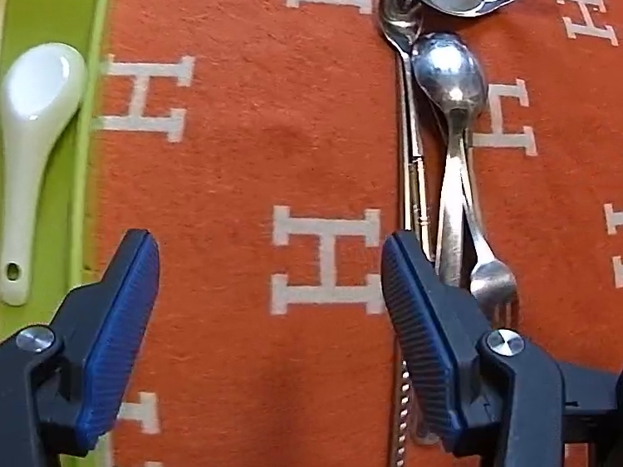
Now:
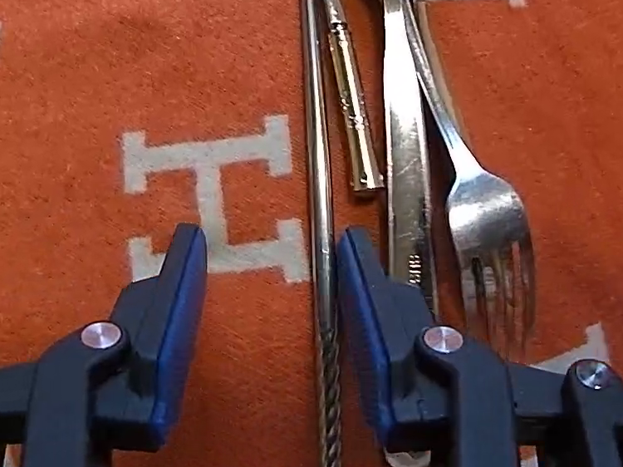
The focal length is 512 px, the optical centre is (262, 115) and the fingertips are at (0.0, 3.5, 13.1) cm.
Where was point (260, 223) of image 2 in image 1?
[356, 274]
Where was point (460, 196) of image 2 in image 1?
[479, 273]
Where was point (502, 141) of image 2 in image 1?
[508, 244]
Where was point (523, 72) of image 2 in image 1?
[529, 200]
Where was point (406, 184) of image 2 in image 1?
[448, 261]
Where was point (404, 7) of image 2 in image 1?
[460, 151]
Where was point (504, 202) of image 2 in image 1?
[506, 279]
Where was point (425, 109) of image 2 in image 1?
[464, 217]
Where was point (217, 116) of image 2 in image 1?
[337, 204]
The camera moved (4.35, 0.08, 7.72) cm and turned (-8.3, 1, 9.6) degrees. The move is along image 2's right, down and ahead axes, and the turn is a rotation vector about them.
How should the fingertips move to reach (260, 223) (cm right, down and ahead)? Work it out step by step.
Match in image 1: (356, 274)
Lens distortion: too large to triangulate
Depth by eye ≈ 13.0 cm
Right of the camera = (x − centre x) × depth ÷ focal length = (260 − 262) × 13.0 ÷ 512 = -0.1 cm
Down from the camera = (y − centre y) × depth ÷ focal length = (223 − 115) × 13.0 ÷ 512 = 2.7 cm
From the fingertips = (right, down, depth) − fingertips = (-0.1, 2.7, 13.0) − (0.0, 3.5, 13.1) = (-0.1, -0.8, -0.1) cm
Between the fingers? yes
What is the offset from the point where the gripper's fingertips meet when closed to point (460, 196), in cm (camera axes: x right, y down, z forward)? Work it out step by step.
Match in image 1: (479, 273)
Lens distortion: too large to triangulate
Depth by eye ≈ 11.6 cm
Right of the camera ≈ 4.8 cm
Down from the camera ≈ 2.0 cm
From the fingertips = (right, down, depth) − fingertips = (4.8, 2.0, 11.6) − (0.0, 3.5, 13.1) = (4.8, -1.5, -1.5) cm
Between the fingers? no
